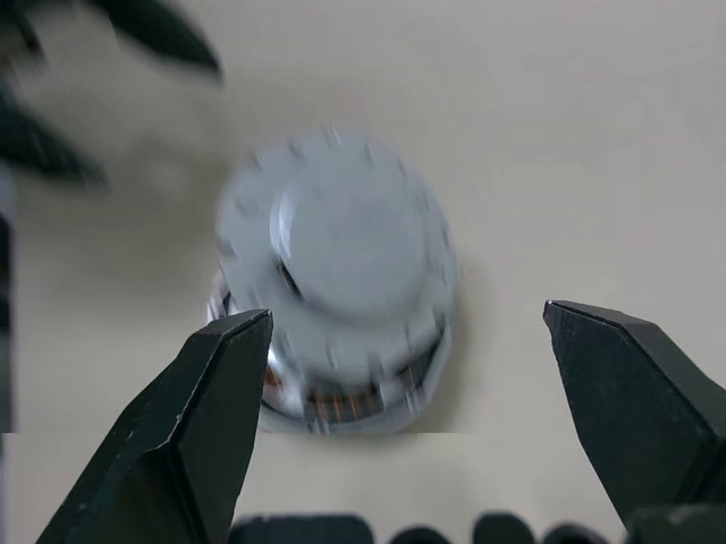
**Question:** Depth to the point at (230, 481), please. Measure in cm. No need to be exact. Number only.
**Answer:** 7

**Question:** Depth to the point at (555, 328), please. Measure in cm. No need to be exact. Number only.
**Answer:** 10

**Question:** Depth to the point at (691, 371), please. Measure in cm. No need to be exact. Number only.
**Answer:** 7

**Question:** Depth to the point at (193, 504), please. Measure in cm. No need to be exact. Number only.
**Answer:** 6

